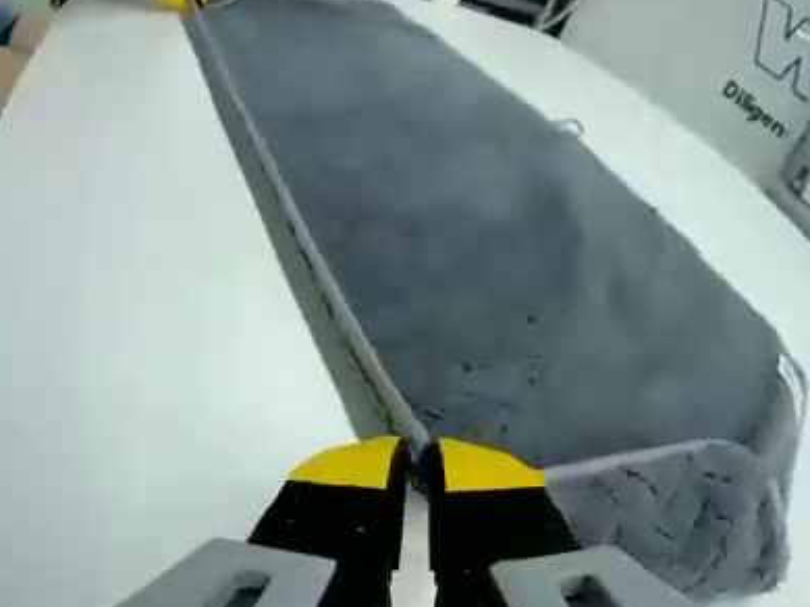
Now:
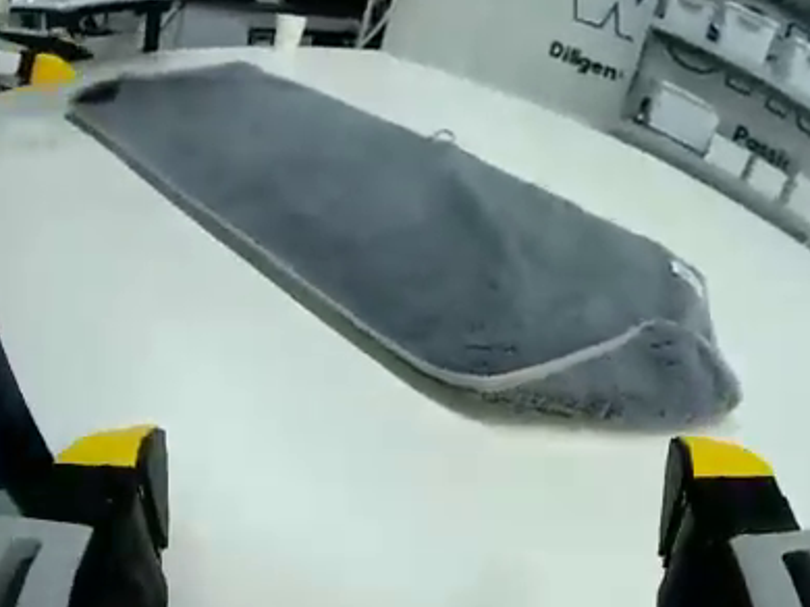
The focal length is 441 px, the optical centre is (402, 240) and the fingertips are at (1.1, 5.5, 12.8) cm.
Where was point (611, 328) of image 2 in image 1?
[663, 430]
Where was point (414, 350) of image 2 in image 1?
[380, 360]
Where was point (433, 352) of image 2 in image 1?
[397, 370]
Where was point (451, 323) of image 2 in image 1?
[445, 346]
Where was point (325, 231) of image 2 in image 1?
[357, 190]
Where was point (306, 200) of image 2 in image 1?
[358, 151]
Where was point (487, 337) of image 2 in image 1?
[482, 381]
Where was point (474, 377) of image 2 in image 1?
[422, 425]
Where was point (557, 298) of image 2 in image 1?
[609, 363]
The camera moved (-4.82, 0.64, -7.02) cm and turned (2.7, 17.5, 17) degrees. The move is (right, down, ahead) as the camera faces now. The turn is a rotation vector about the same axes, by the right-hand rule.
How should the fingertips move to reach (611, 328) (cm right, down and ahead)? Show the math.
Match in image 1: (663, 430)
Lens distortion: too large to triangulate
Depth ≈ 26.1 cm
Right of the camera ≈ 13.7 cm
Down from the camera ≈ 5.7 cm
From the fingertips = (right, down, depth) − fingertips = (13.7, 5.7, 26.1) − (1.1, 5.5, 12.8) = (12.6, 0.2, 13.3) cm
Between the fingers? no
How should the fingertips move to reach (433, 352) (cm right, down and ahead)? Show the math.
Match in image 1: (397, 370)
Lens distortion: small
Corrected for the turn = (397, 370) rotated by (-2.7, -17.5, -17) degrees = (303, 414)
Parallax in x = 303 − 433 = -130 px
Pixels from centre = 303 − 402 = -99 px
Depth = (focal length × move right − pixels from centre × move ahead) / parallax = (441 × (-4.82) − (-99) × (-7.02)) / (-130) = (-2125.62 − 694.98) / (-130) = -2820.6 / (-130) = 21.7 cm
Right of the camera ≈ 1.5 cm
Down from the camera ≈ 5.7 cm
From the fingertips = (right, down, depth) − fingertips = (1.5, 5.7, 21.7) − (1.1, 5.5, 12.8) = (0.4, 0.2, 8.9) cm
Between the fingers? no
